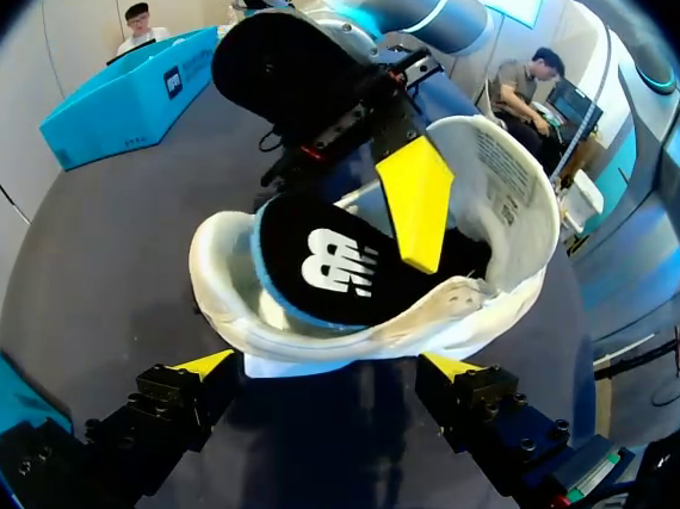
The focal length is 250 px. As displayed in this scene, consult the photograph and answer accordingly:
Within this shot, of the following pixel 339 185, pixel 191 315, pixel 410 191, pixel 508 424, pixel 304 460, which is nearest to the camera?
pixel 508 424

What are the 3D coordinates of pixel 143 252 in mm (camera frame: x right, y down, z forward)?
(-206, -4, 207)

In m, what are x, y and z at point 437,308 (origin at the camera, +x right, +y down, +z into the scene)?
(0.041, 0.022, 0.099)

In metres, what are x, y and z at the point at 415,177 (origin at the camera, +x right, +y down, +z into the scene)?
(0.028, -0.029, 0.088)

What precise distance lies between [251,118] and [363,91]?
303 millimetres

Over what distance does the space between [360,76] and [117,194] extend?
1.137 feet

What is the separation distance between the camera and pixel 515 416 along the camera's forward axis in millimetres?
46

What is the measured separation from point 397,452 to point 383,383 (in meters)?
0.061

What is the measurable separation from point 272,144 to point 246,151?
0.119 ft

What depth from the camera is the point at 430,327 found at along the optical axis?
104mm

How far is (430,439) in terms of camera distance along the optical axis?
0.154 m

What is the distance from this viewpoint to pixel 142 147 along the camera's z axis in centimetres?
29.4

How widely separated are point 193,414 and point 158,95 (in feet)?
1.432

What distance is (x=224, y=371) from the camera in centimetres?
8.8

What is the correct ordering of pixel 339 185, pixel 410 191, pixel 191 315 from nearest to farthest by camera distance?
1. pixel 410 191
2. pixel 191 315
3. pixel 339 185

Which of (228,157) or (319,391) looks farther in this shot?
(228,157)

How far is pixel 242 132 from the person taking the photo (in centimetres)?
31.7

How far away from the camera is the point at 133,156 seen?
0.933ft

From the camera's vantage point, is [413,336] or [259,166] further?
[259,166]

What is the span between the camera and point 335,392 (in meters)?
0.170

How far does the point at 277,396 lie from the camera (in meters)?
0.163

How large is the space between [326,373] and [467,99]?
69.2 centimetres
